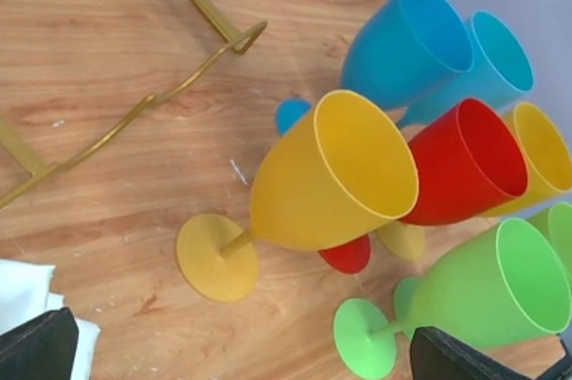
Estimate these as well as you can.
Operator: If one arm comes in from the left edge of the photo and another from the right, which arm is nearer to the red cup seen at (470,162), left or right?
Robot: right
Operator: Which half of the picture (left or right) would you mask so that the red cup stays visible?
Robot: left
